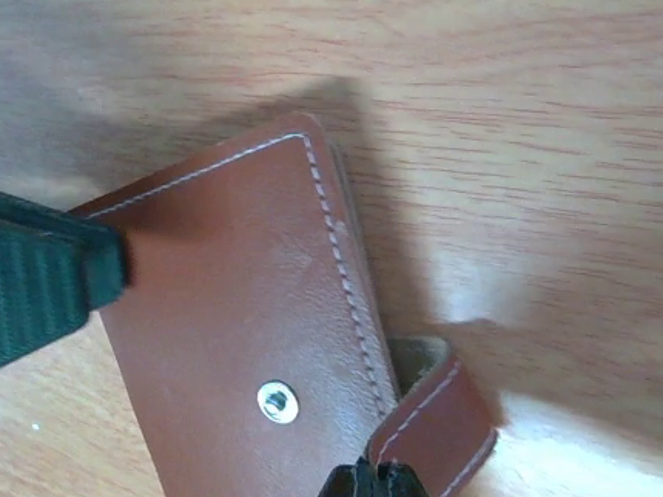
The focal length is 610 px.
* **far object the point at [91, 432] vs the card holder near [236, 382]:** point at [91, 432]
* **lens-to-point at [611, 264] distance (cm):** 9.8
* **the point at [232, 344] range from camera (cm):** 12.6
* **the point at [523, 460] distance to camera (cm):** 11.4
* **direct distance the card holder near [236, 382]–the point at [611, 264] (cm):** 7.7
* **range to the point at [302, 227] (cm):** 11.2
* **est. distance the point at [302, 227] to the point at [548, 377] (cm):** 5.3
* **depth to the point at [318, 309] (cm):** 11.4
